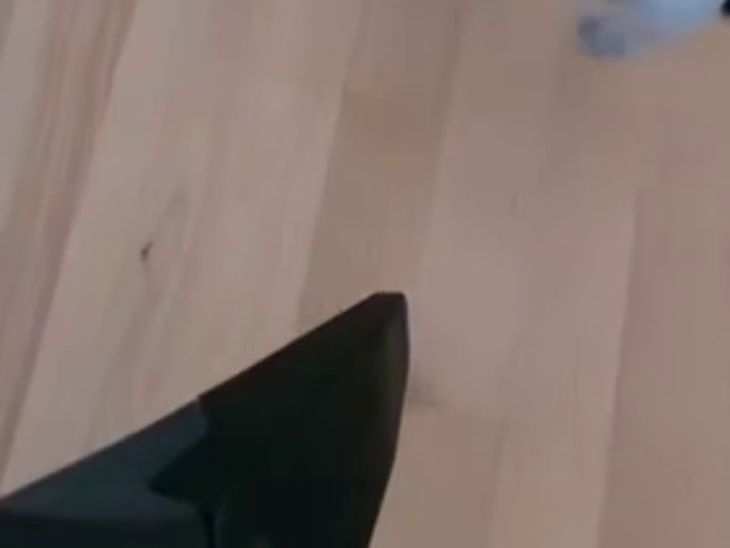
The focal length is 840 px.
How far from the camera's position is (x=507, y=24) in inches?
15.28

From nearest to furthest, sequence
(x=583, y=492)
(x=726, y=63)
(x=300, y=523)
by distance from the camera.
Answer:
1. (x=300, y=523)
2. (x=583, y=492)
3. (x=726, y=63)

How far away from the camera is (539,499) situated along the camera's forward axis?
1.192ft

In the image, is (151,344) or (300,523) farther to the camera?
(151,344)

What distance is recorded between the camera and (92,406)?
14.50 inches

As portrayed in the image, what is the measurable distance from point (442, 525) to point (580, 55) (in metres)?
0.221

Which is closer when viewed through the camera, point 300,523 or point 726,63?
point 300,523

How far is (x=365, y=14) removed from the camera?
0.388 m

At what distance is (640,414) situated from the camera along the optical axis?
0.367 metres

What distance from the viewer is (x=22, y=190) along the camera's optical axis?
378mm

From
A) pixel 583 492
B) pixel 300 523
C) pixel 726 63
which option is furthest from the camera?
pixel 726 63

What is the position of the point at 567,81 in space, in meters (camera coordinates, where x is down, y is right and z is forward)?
(-0.091, 0.095, 0.385)

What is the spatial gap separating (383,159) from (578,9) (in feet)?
0.398

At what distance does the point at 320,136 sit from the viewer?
38.1cm

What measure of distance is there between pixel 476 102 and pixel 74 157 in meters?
0.171

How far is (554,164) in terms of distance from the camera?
1.248ft

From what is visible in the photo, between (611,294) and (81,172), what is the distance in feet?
0.762

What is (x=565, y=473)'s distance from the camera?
1.195 feet

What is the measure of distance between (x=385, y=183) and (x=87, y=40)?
0.140m

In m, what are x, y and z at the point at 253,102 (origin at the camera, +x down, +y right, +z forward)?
(-0.076, -0.047, 0.383)

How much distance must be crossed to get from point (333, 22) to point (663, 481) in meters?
0.255

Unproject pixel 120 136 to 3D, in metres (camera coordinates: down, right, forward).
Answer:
(-0.059, -0.100, 0.381)

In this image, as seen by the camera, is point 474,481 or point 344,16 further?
point 344,16
